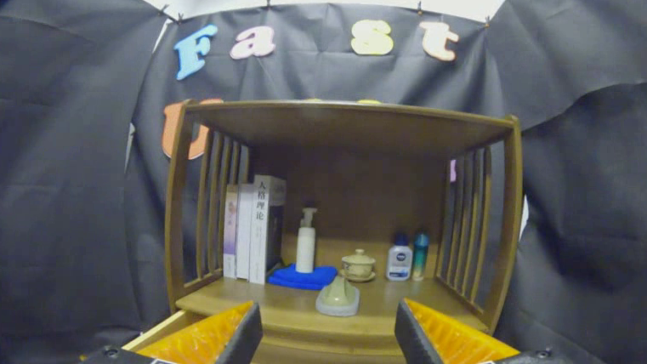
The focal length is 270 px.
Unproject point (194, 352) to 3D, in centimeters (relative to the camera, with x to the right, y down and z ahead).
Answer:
(-5.5, 7.8, 8.1)

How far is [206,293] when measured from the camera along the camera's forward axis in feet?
1.488

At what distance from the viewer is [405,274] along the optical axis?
636 mm

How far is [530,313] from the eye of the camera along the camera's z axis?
611mm

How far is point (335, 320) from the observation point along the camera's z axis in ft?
1.320

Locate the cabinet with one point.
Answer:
[345, 126]

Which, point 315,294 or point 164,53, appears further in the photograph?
point 164,53

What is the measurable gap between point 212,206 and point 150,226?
76.8cm

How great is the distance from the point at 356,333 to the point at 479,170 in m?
0.441

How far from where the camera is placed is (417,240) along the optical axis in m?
0.657

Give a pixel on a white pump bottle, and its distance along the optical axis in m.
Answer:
(306,241), 0.671 m

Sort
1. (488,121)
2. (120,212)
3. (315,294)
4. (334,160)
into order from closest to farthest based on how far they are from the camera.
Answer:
1. (488,121)
2. (315,294)
3. (334,160)
4. (120,212)

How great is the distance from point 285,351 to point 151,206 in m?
0.990

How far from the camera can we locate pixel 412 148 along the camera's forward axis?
1.988ft

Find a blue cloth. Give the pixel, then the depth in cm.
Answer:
(303,277), 58.3 cm

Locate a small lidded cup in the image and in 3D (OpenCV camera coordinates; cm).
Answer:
(359, 264), at (8.5, 22.7, 62.6)

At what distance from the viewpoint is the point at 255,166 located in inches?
29.51

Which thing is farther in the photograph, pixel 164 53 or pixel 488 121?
pixel 164 53

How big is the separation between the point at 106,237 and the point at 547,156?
69.24 inches

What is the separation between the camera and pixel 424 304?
475 millimetres

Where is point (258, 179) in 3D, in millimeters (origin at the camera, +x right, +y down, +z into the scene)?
(-146, -6, 600)
